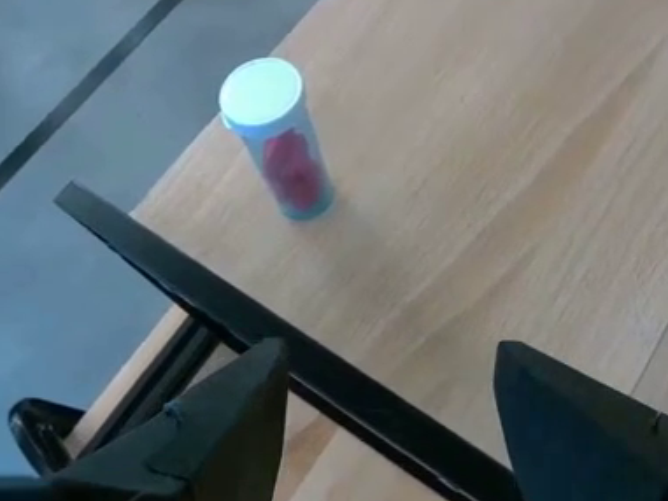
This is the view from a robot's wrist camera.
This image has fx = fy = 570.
Operator: Depth estimate for the surface at (493, 496), please.
Robot: 13.9 cm
Operator: Can you tell me whether the surface at (239, 370) or the surface at (346, 125) is closer to the camera?
Robot: The surface at (239, 370)
Operator: Let me check the distance from the surface at (640, 58) to the surface at (402, 288).
Robot: 13.5 cm
Operator: which is deeper the surface at (412, 62) or the surface at (402, 288)
Robot: The surface at (412, 62)
